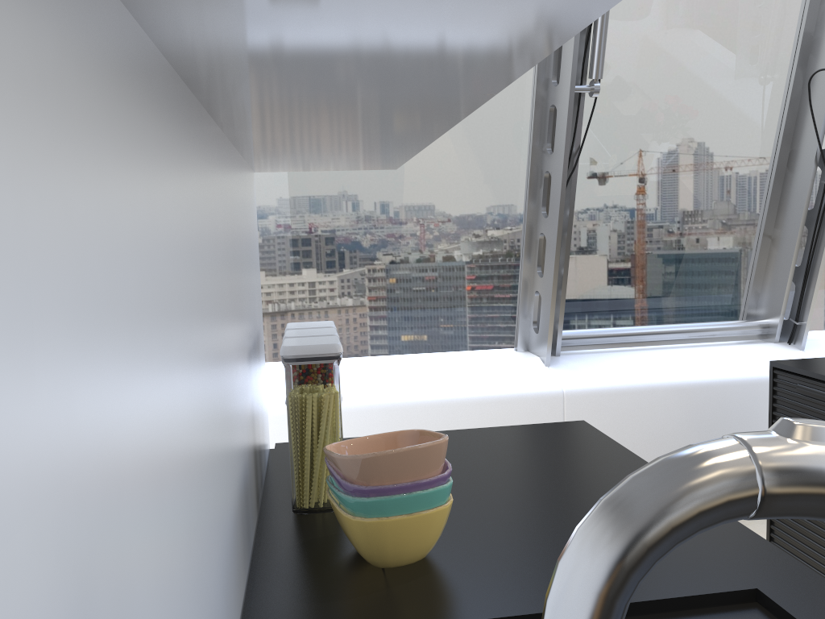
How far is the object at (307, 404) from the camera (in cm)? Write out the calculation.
Opposite edges: (310, 321), (320, 511)
Real size: about 39.0 cm
Size in pixels = sqrt((320 - 310)^2 + (511 - 321)^2) = 190 px
Focal length: about 710 px
Distance from the camera = focal length * real size / size in pixels = 710 * 39.0 / 190 = 145.7 cm
